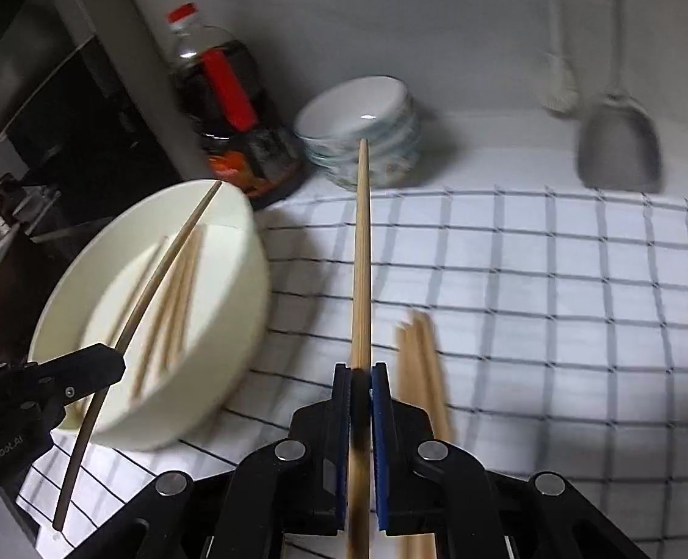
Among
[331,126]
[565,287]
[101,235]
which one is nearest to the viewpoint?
[565,287]

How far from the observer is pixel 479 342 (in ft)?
0.82

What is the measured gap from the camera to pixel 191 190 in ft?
1.25

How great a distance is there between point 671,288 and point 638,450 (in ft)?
0.46

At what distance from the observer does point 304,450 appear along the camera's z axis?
0.08 meters

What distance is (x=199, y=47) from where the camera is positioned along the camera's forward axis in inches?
12.52

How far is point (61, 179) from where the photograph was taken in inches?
21.73

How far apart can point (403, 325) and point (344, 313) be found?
0.05m

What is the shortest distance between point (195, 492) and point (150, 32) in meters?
0.55

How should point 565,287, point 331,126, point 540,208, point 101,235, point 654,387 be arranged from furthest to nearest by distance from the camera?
point 101,235 > point 331,126 > point 540,208 > point 565,287 > point 654,387

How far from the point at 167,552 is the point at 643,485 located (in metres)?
0.25

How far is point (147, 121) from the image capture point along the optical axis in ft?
1.34

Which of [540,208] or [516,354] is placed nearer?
[516,354]

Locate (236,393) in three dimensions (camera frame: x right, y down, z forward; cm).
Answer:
(-8.7, 9.1, 28.4)

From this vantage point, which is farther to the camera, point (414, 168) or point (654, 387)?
point (414, 168)

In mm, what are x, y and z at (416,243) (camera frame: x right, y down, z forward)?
(62, -31, 321)

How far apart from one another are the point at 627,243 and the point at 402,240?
0.20m

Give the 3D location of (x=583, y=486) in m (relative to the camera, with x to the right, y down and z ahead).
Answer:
(0.142, 0.123, 0.165)

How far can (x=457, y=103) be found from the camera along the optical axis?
0.38m

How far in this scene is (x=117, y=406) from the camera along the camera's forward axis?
0.28m

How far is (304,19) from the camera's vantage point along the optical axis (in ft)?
1.13

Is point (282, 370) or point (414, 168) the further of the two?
point (414, 168)
